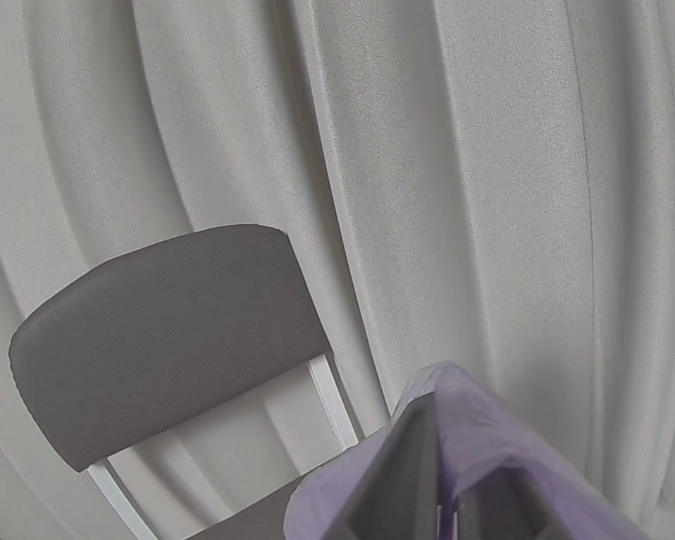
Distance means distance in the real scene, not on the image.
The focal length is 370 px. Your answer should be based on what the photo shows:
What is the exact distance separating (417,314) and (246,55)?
1.063 ft

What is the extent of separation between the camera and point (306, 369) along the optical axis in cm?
58.4

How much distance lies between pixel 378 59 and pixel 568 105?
190 millimetres

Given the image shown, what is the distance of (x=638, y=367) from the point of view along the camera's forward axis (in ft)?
1.298

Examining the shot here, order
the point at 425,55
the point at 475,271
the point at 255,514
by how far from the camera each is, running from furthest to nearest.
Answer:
the point at 255,514
the point at 475,271
the point at 425,55

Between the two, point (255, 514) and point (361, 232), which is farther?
point (255, 514)

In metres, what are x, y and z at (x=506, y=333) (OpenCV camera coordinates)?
(0.209, 0.087, 0.432)

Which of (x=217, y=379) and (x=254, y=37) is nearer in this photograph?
(x=254, y=37)

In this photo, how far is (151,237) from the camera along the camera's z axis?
18.09 inches

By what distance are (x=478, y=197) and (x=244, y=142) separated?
0.299 meters

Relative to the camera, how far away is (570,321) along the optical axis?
0.366 metres

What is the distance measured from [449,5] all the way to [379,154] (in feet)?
0.615

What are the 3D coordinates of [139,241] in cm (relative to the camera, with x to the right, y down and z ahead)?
(-25.0, -2.9, 45.1)

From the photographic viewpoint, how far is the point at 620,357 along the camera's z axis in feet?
1.394

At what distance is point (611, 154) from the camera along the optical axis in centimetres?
33.1

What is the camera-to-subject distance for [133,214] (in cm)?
44.3

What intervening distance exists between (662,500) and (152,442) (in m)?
0.973

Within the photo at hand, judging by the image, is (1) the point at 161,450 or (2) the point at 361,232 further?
(1) the point at 161,450

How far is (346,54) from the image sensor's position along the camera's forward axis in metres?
0.283

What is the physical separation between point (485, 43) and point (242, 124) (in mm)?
306

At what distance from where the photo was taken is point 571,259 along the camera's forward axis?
1.108 feet

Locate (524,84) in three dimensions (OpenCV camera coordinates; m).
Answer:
(0.178, -0.181, 0.296)

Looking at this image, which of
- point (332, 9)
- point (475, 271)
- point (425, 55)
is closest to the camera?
point (332, 9)
